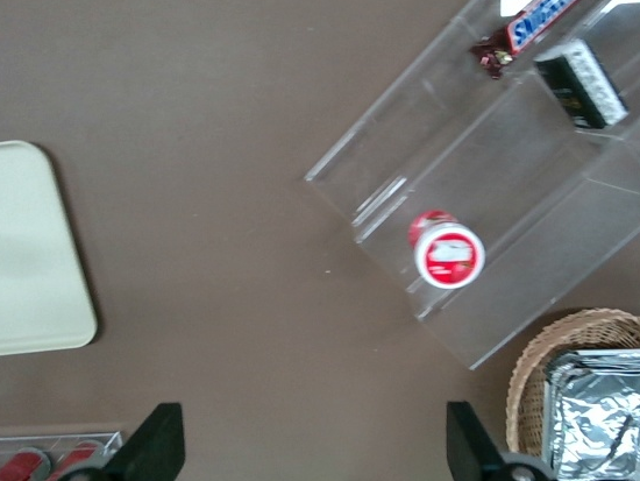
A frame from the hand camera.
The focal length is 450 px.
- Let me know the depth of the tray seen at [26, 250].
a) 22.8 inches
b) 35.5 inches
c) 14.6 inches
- a
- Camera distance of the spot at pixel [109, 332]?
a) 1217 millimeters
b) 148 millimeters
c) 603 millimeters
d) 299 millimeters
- c
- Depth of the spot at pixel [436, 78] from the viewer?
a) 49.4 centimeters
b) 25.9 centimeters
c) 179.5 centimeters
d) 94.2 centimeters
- a
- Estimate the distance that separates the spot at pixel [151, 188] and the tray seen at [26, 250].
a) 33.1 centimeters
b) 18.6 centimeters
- b
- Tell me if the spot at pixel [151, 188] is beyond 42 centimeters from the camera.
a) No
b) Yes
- b
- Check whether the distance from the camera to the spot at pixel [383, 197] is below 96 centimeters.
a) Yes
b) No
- a
